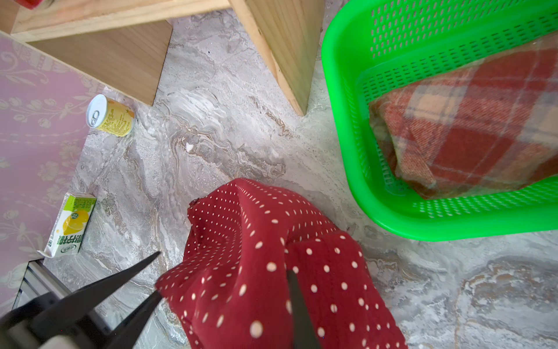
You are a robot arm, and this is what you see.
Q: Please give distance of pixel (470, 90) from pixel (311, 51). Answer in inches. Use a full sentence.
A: The actual distance between pixel (470, 90) and pixel (311, 51) is close to 8.6 inches.
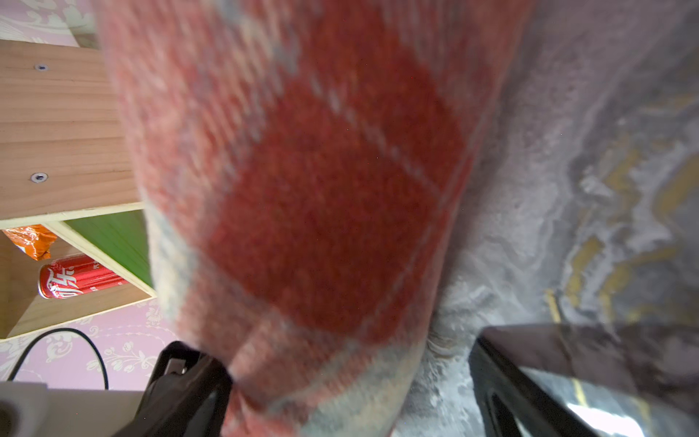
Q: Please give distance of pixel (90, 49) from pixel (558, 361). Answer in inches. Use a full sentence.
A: The actual distance between pixel (90, 49) and pixel (558, 361) is close to 19.1 inches.
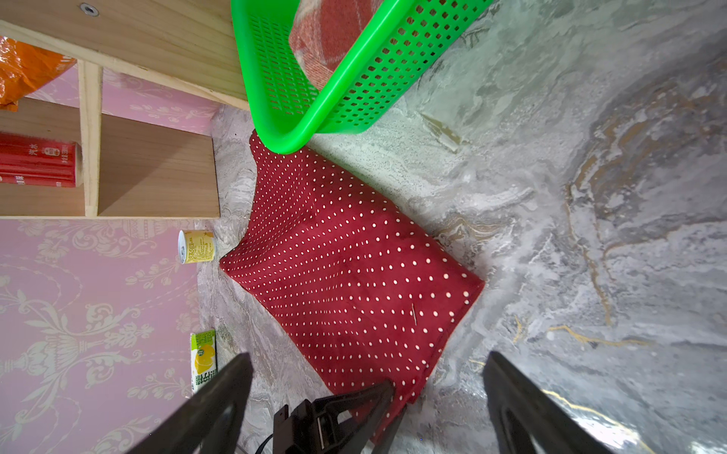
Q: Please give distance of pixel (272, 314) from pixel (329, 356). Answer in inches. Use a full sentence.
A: The actual distance between pixel (272, 314) and pixel (329, 356) is close to 5.6 inches.
